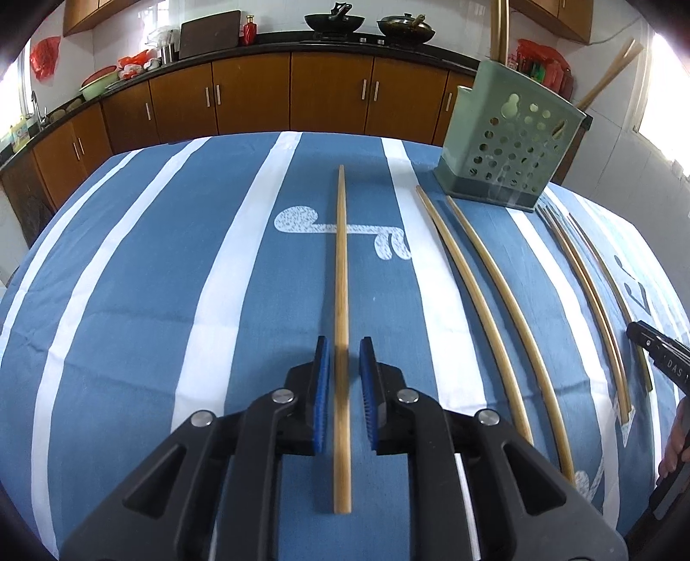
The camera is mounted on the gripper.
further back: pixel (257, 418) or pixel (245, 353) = pixel (245, 353)
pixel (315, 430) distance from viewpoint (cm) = 6
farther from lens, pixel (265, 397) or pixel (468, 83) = pixel (468, 83)
